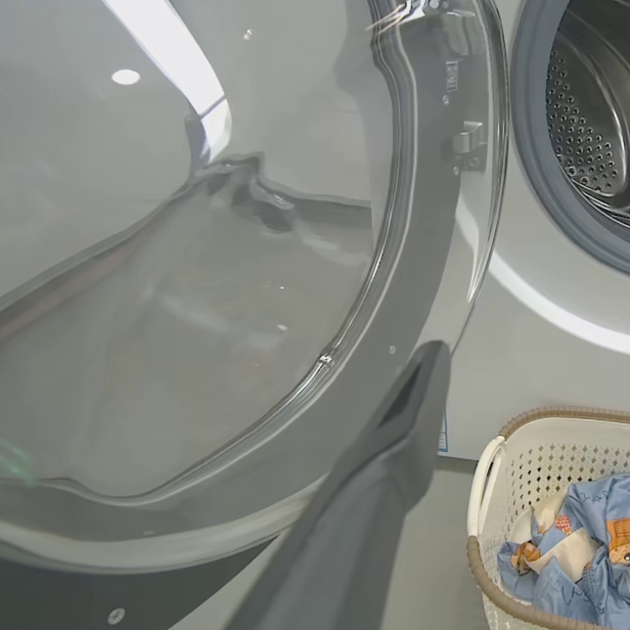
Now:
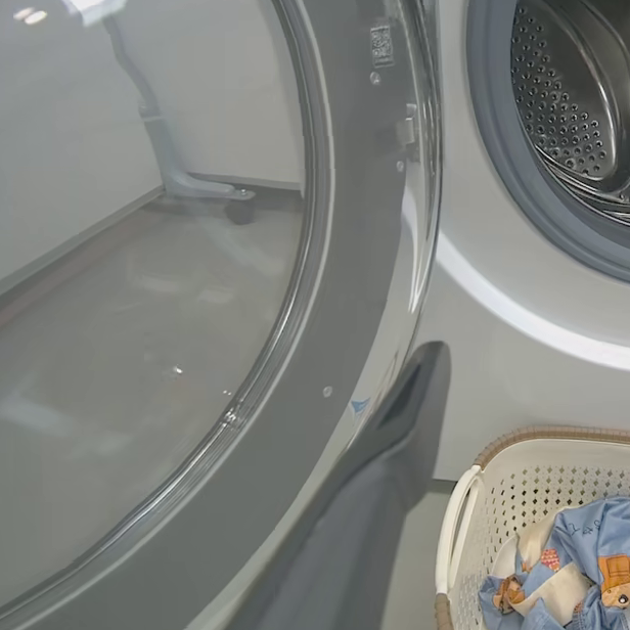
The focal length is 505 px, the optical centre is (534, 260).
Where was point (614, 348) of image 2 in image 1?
[623, 336]
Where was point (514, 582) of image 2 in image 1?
[530, 544]
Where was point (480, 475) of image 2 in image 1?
[503, 445]
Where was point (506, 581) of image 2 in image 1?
[523, 545]
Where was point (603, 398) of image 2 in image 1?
[614, 381]
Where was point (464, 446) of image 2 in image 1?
[487, 425]
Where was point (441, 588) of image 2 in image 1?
[472, 531]
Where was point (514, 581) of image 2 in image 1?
[530, 543]
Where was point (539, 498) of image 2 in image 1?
[552, 475]
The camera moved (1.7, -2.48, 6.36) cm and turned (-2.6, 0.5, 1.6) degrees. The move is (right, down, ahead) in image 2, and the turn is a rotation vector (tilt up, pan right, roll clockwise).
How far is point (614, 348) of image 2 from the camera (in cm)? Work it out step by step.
Same point in image 1: (623, 336)
Lens distortion: small
With the camera's turn undone = (623, 336) rotated by (2.6, -0.5, -1.6) degrees = (620, 310)
Parallax in y = 310 - 348 = -38 px
Pixels from centre = 310 - 260 = 50 px
Depth = (focal length × move down - pixels from centre × move ahead) / parallax = (505 × (-2.48) - 50 × 6.36) / (-38) = (-1252.4 - 318) / (-38) = -1570.4 / (-38) = 41.3 cm
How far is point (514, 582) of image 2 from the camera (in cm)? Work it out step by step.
Same point in image 1: (530, 544)
Lens distortion: small
With the camera's turn undone = (530, 544) rotated by (2.6, -0.5, -1.6) degrees = (533, 515)
Parallax in y = 515 - 582 = -67 px
Pixels from centre = 515 - 260 = 255 px
Depth = (focal length × move down - pixels from centre × move ahead) / parallax = (505 × (-2.48) - 255 × 6.36) / (-67) = (-1252.4 - 1621.8) / (-67) = -2874.2 / (-67) = 42.9 cm
